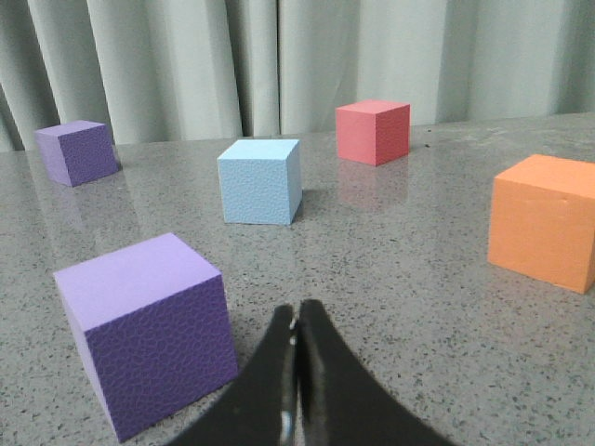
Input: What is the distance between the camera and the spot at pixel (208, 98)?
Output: 673mm.
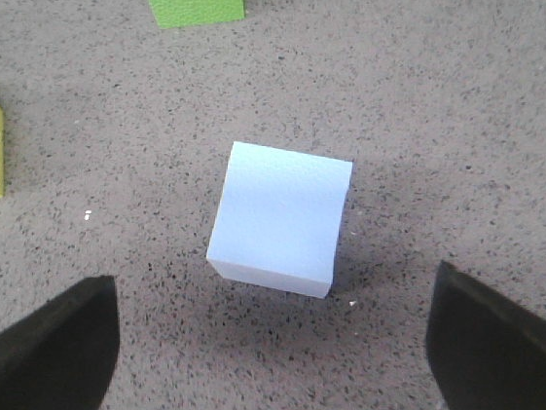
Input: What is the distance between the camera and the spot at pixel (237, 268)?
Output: 228mm.
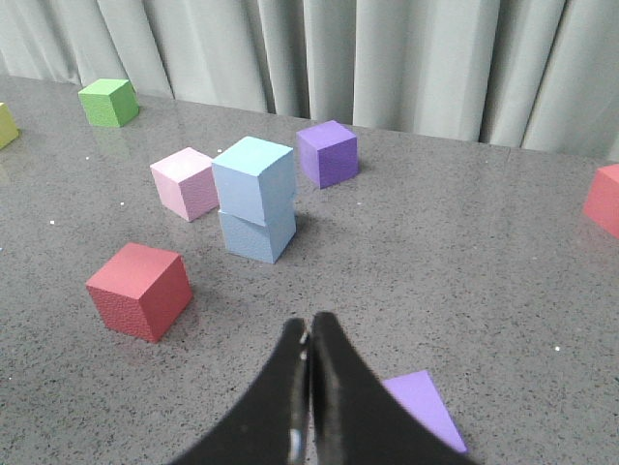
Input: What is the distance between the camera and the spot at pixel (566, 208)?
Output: 561mm.
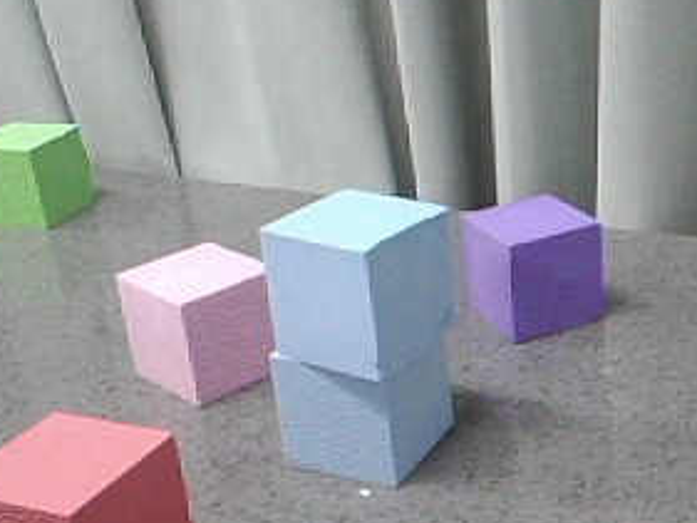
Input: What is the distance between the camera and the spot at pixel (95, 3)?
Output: 983mm.
